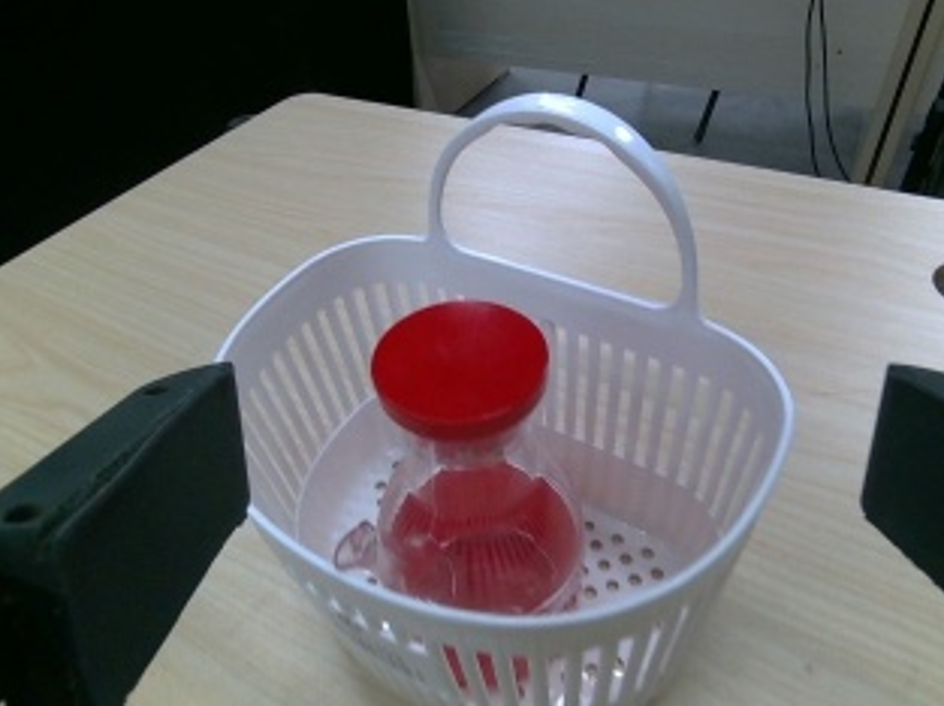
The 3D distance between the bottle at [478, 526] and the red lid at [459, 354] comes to 44 mm.
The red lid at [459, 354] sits 157 mm from the camera.
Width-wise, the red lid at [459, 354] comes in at 40 mm.
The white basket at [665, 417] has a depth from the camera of 215 mm.
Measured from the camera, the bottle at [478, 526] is 164 mm away.
